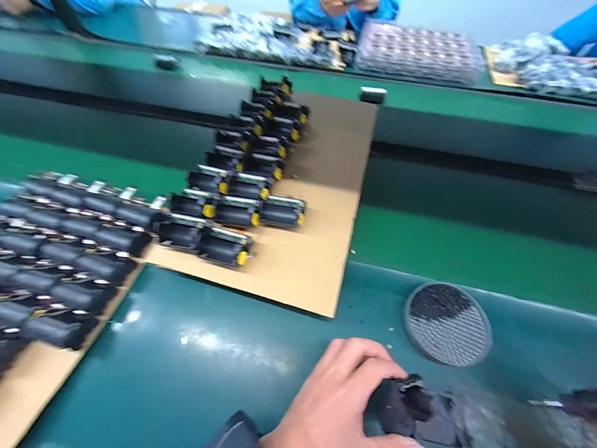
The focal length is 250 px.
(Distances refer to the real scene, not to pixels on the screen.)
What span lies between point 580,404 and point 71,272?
689 mm

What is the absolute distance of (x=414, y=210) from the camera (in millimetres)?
726

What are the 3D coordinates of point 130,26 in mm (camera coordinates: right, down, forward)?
(-735, -863, 1103)

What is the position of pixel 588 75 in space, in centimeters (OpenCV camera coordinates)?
(86.1, -44.0, 74.9)

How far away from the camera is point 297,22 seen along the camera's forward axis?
3.628ft

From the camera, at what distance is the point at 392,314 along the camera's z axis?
0.40m

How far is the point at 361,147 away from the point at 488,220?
1.487ft

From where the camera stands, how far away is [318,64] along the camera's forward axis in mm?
797

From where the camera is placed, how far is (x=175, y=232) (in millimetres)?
397

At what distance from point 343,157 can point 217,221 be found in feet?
0.94

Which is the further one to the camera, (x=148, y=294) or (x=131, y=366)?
(x=148, y=294)

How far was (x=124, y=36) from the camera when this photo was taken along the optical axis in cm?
110.1

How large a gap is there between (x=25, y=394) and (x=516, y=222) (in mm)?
1016

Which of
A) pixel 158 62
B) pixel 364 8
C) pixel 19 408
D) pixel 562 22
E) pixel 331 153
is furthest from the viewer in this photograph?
pixel 562 22

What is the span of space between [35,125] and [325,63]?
0.86 metres

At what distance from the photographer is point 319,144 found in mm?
541

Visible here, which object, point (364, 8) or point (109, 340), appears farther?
point (364, 8)

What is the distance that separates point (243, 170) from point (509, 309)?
0.50 m

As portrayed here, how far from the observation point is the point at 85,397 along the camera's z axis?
1.134 ft

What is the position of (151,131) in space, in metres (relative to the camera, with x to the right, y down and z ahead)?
(-0.430, -0.271, 0.739)

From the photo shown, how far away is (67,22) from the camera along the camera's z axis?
0.87m

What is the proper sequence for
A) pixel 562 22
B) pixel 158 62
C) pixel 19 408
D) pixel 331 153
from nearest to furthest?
1. pixel 19 408
2. pixel 331 153
3. pixel 158 62
4. pixel 562 22
